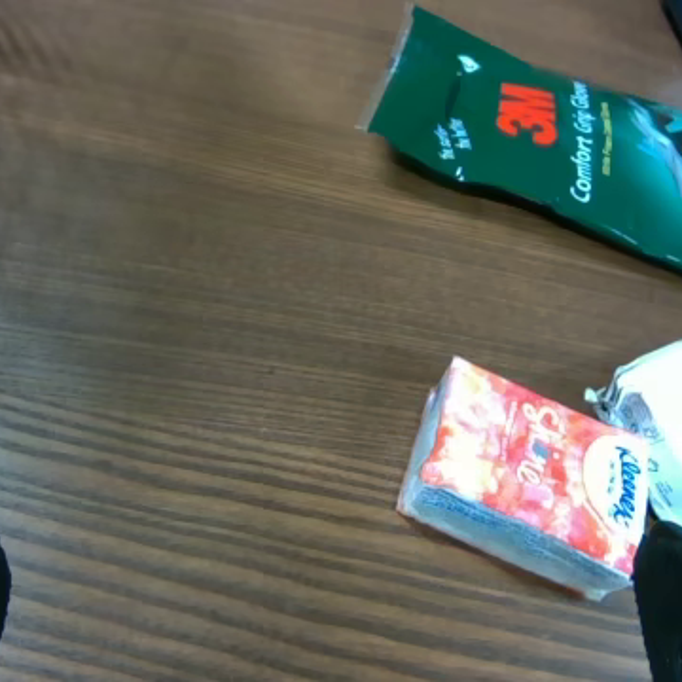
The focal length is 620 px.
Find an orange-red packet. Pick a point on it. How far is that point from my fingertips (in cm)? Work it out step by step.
Where the fingertips would meet: at (320, 558), depth ≈ 9.5 cm
Orange-red packet: at (527, 474), depth ≈ 19.1 cm
Ahead = object depth - fingertip depth = 19.1 - 9.5 = 9.6 cm
Right of the fingertips ≈ 6.4 cm
Down from the fingertips ≈ 0.8 cm
Distance = sqrt(ahead^2 + right^2 + down^2) = sqrt(9.6^2 + 6.4^2 + 0.8^2) = 11.6 cm
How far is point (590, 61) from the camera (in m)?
0.391
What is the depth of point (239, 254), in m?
0.254
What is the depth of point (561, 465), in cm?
19.6
